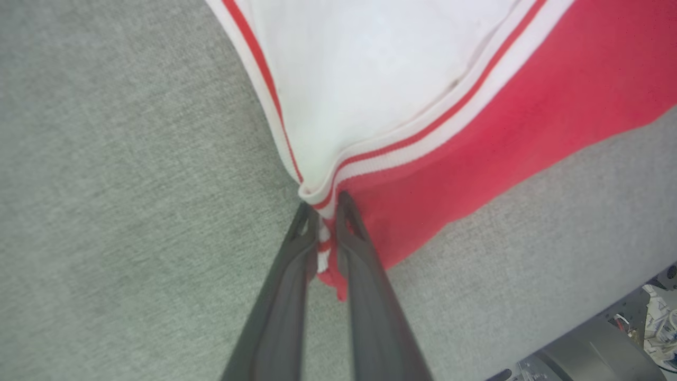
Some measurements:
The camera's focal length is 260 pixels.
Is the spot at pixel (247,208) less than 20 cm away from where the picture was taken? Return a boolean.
true
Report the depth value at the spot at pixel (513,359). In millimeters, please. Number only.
147
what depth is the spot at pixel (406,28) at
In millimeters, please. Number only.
95
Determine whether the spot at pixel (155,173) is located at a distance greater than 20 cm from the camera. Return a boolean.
false
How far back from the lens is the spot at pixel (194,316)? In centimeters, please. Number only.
10.7
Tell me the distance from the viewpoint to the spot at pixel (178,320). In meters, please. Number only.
0.106
